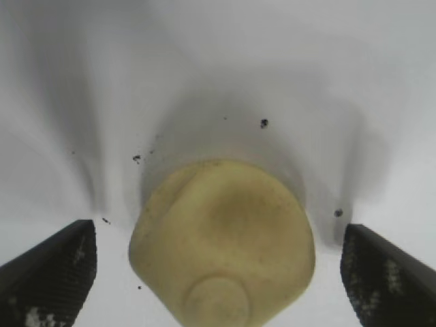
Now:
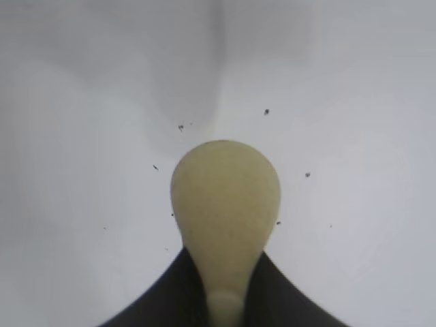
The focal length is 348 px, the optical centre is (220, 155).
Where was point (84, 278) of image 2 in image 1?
out of view
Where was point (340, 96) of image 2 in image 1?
[376, 86]
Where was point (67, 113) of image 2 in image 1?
out of view
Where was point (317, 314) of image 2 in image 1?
on the gripper
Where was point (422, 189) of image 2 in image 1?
out of view
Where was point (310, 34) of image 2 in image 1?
out of view
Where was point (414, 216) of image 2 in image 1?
out of view
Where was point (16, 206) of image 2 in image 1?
out of view
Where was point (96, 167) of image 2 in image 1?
[21, 227]
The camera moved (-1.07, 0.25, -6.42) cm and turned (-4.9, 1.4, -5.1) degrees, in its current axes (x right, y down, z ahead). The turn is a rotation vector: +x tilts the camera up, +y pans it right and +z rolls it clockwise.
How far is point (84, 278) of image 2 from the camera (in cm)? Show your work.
In image 1: out of view, so can't triangulate
Depth by eye: about 23.1 cm
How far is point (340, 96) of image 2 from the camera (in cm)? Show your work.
In image 1: (376, 86)
Lens distortion: small
Without the rotation = (376, 86) rotated by (4.9, -1.4, 5.1) degrees = (376, 69)
Shift in x = 376 - 340 = 36 px
Pixels from centre = 376 - 220 = 156 px
Depth = (focal length * move right - pixels from centre * move ahead) / shift = (348 * (-1.07) - 156 * (-6.42)) / 36 = (-372.36 - (-1001.52)) / 36 = 629.16 / 36 = 17.5 cm
